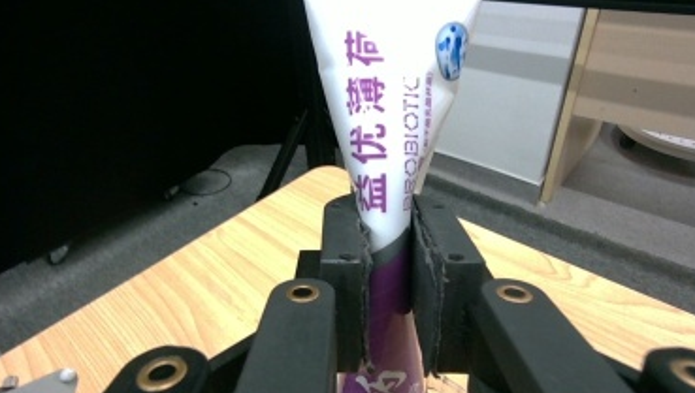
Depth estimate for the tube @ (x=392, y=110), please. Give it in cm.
8.2
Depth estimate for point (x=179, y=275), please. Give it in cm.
36.8
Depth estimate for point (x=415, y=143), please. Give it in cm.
8.5
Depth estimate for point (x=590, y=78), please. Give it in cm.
111.4
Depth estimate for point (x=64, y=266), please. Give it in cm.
132.2
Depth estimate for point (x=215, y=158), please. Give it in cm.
163.2
